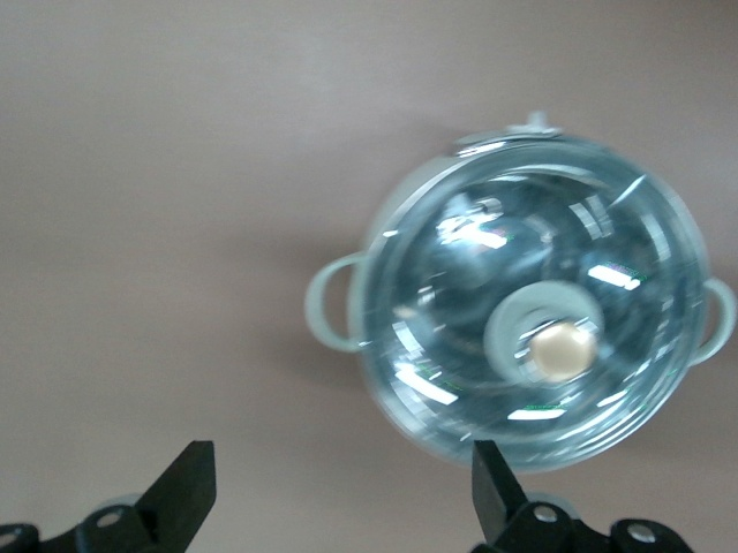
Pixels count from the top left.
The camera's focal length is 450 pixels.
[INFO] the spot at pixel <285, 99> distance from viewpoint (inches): 16
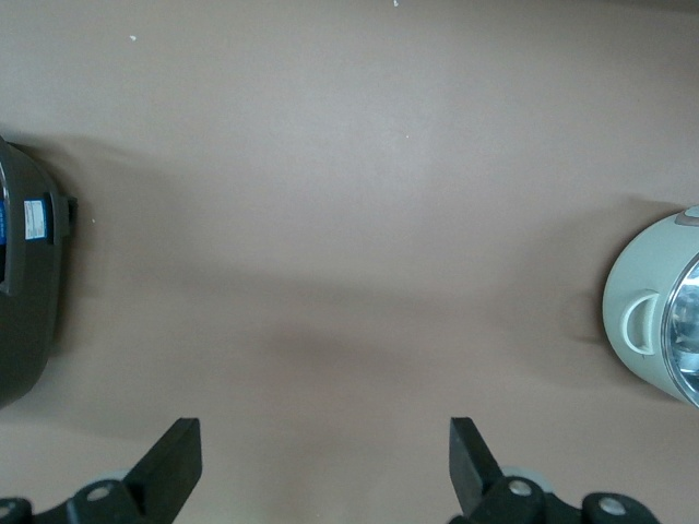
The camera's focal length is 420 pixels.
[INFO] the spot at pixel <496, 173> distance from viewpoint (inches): 22
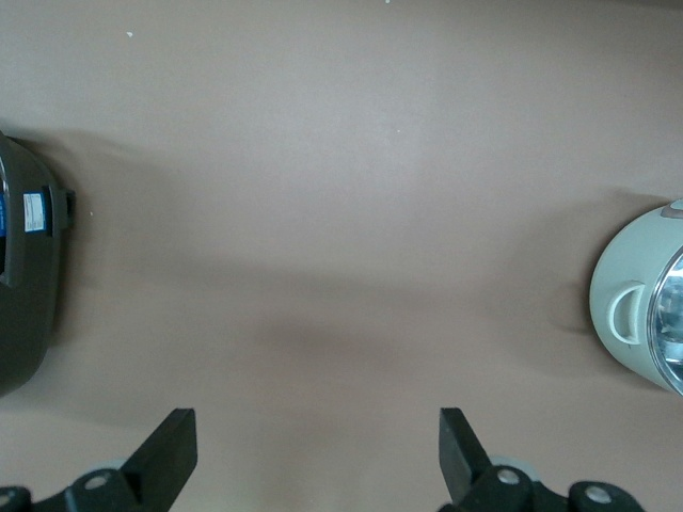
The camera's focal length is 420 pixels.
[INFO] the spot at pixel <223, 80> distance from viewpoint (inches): 21
